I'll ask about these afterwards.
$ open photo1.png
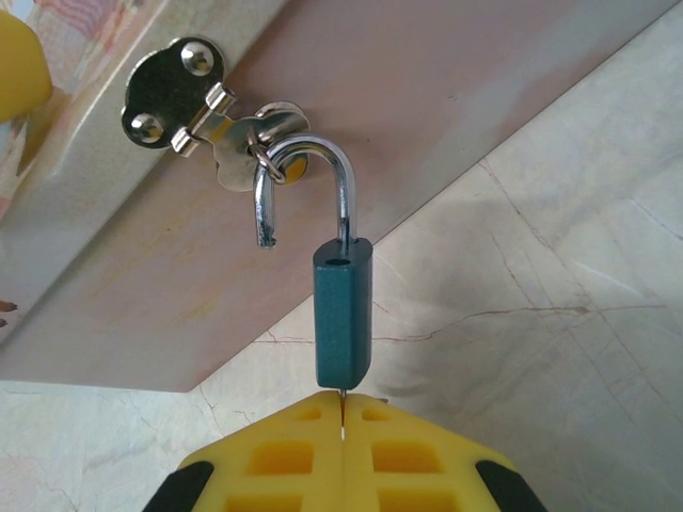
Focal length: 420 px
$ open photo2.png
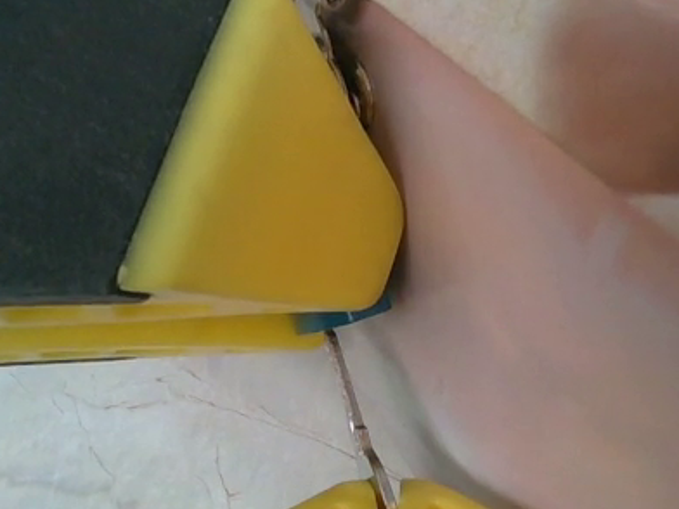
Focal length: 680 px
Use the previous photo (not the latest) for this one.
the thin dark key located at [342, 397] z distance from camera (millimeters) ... 87
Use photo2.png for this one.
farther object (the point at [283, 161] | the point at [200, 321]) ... point at [200, 321]
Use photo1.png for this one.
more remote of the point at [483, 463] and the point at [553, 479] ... point at [553, 479]
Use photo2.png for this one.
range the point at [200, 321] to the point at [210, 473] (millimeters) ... 117
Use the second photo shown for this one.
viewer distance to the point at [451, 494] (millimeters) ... 85
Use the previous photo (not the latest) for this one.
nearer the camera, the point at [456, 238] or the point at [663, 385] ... point at [663, 385]
